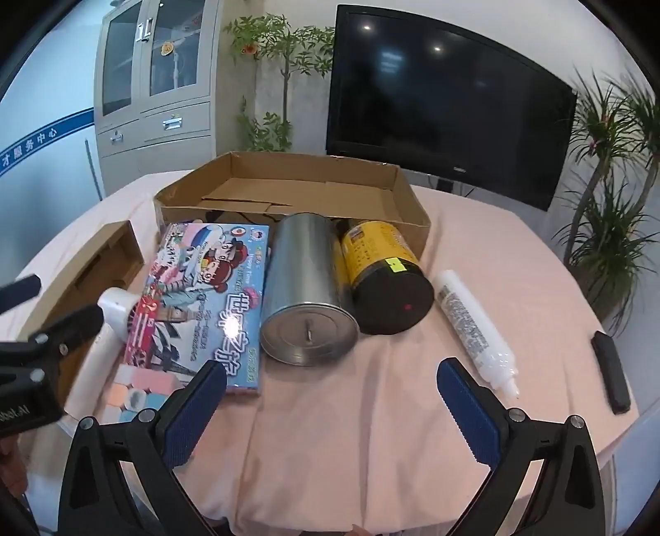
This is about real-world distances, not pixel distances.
### For the log: distance between pixel (216, 487) and pixel (467, 130)? Tell me briefly.
Just about 46.4 inches.

### how far past pixel (474, 438) is pixel (266, 132), depth-wise
Tell me briefly.
Looks like 38.8 inches.

### Find the distance between pixel (474, 438) and pixel (390, 427). Tell me briefly.
Approximately 8.0 inches.

